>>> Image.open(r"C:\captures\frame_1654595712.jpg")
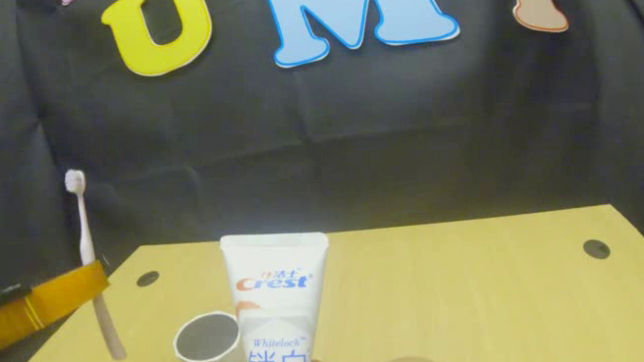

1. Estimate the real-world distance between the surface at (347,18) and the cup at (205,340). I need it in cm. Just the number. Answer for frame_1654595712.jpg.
62.7
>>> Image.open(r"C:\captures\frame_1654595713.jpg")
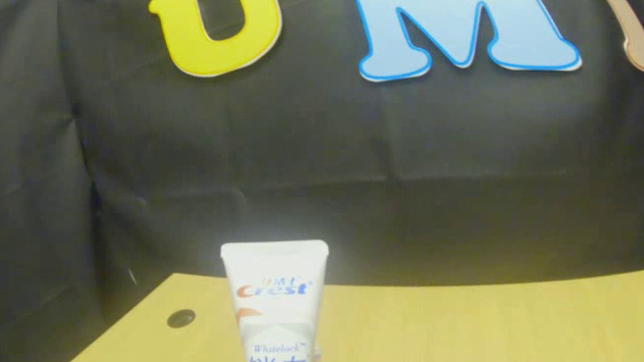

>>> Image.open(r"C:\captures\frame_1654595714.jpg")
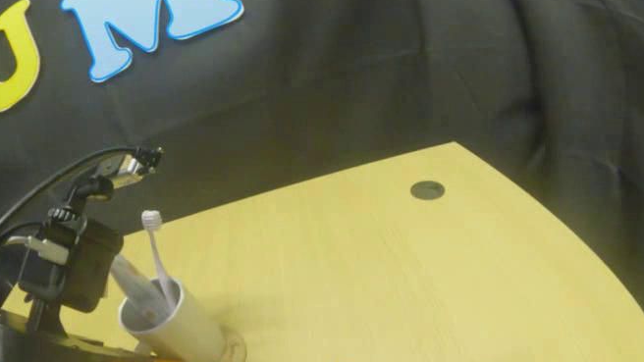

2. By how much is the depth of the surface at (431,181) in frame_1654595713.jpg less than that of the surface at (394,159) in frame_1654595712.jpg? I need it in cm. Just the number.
10.7
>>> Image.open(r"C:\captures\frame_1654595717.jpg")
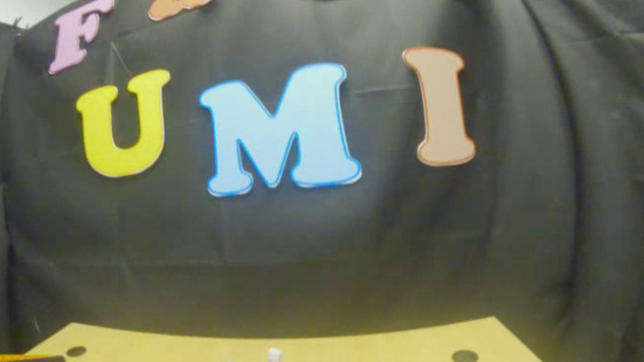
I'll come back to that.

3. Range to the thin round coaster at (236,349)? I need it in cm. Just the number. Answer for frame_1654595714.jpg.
28.0
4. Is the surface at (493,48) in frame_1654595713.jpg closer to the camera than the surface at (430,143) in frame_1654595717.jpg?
Yes
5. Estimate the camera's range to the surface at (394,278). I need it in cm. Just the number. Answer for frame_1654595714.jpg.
33.7
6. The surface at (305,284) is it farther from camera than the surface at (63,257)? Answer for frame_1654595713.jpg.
No
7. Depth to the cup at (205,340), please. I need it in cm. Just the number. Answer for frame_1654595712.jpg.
27.3
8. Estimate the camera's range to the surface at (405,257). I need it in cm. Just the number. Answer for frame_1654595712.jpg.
49.5
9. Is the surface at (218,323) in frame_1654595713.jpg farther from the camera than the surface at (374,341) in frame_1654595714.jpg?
Yes
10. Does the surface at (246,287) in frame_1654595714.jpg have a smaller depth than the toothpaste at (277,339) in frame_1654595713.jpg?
No
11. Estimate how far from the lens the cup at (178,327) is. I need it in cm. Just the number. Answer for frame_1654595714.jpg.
22.4
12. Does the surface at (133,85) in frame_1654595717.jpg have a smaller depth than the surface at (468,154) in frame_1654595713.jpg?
No
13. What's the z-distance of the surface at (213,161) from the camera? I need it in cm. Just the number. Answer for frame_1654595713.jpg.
65.4
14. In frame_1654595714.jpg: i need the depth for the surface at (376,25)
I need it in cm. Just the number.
52.3
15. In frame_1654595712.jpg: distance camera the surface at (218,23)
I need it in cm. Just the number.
59.7
